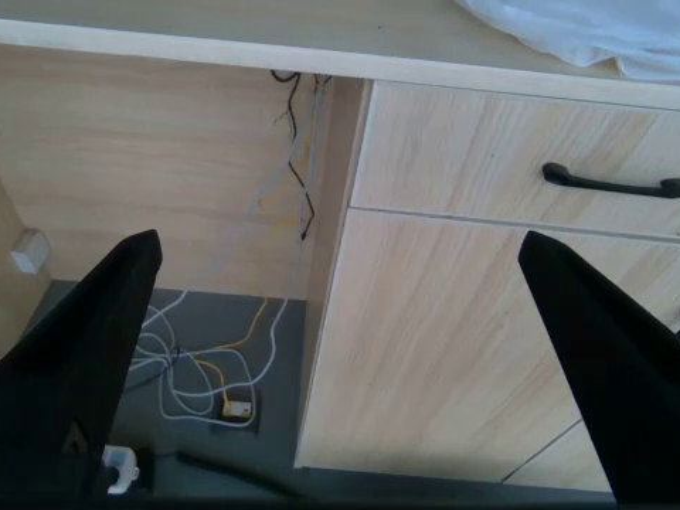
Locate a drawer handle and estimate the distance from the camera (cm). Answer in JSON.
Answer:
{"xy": [615, 186], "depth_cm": 41.5}

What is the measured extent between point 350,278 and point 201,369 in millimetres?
791

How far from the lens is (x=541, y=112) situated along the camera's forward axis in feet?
1.24

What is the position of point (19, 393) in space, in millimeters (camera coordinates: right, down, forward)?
(-51, 22, 73)

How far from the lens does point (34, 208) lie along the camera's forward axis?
1.08m

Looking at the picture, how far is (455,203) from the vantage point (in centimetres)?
44.5

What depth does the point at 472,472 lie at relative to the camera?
101.2 centimetres

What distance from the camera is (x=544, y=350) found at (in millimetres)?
646

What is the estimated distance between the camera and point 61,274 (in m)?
1.26

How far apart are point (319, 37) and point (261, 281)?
98.1 centimetres

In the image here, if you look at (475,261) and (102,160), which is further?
(102,160)

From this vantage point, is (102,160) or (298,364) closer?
(102,160)

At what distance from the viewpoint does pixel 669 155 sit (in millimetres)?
413

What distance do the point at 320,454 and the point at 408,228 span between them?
647 millimetres

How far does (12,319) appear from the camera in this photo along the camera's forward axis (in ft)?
3.69

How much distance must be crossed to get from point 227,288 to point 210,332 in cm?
13.5

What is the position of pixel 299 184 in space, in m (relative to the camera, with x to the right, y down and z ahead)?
(-0.089, -0.153, 1.042)

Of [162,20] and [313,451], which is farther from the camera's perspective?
[313,451]
